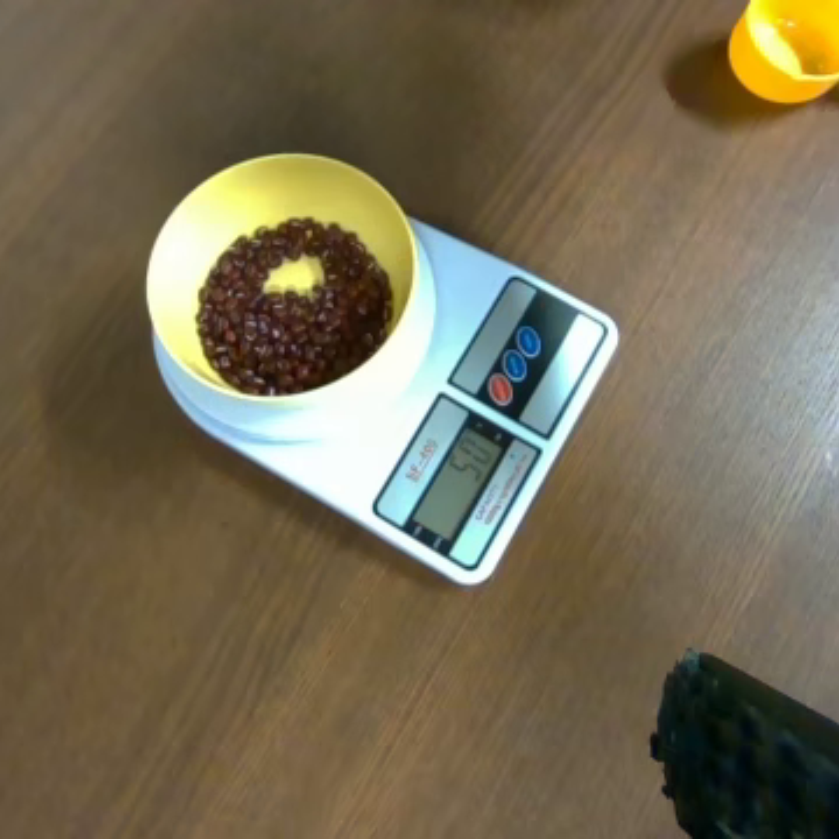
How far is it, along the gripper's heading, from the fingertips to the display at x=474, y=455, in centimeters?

About 24.6cm, forward only.

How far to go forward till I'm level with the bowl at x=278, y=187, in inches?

The bowl at x=278, y=187: 11.9in.

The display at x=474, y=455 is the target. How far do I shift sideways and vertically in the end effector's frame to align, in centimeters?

You'd move 7.2cm to the right and 10.1cm down.

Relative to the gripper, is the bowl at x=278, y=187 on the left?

yes

